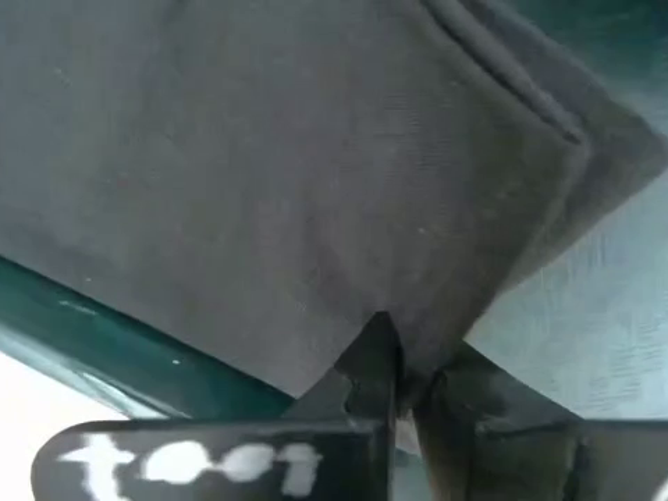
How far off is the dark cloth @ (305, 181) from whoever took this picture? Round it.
Somewhere near 13 centimeters.
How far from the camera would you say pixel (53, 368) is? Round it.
The depth is 13 centimeters.
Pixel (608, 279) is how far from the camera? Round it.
It's about 12 centimeters away.
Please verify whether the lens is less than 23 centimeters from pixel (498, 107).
yes
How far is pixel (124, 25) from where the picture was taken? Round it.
About 12 centimeters.
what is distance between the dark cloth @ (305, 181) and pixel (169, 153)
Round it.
About 4 centimeters.
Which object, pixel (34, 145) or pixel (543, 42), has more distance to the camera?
Pixel (34, 145), by depth.
